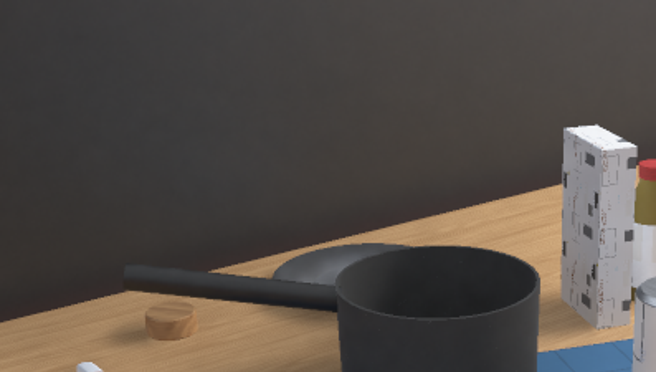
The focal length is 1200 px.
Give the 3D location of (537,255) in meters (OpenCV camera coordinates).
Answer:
(0.231, 0.076, 1.310)

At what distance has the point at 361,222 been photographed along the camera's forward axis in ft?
4.774

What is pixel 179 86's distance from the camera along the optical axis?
1.293 metres

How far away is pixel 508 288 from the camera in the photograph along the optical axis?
1041mm

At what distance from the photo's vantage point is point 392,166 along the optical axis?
146.1cm

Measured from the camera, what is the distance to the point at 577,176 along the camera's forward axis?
1116mm

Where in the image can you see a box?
[597, 225]

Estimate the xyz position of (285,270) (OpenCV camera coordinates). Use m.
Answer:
(-0.045, 0.088, 1.268)

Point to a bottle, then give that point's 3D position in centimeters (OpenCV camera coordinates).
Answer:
[653, 224], at (31.4, 3.6, 113.7)

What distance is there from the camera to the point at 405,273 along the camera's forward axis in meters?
1.069

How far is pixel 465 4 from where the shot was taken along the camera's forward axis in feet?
4.807

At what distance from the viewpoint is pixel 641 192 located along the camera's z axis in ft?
3.744
